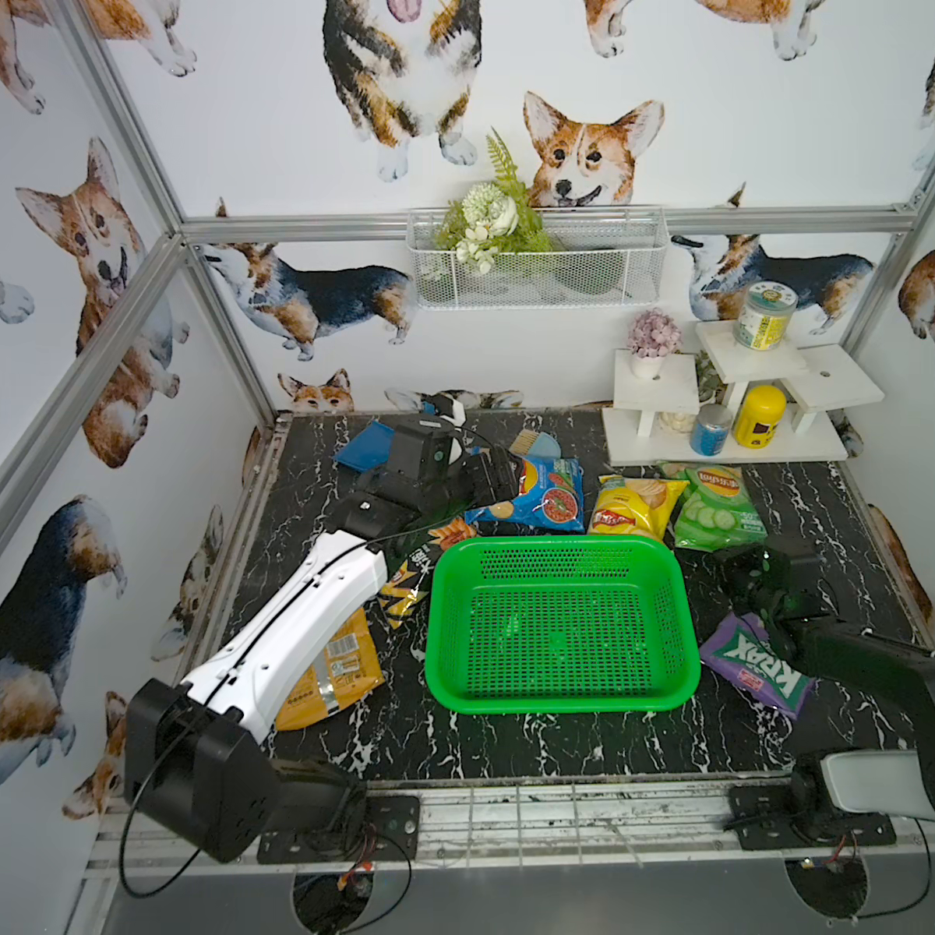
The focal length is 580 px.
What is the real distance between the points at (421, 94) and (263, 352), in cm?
57.5
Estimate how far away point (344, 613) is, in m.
0.519
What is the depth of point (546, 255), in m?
0.858
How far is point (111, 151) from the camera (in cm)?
81.0
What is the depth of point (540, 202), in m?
0.940
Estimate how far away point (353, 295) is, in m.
1.059
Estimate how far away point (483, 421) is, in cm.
123.0
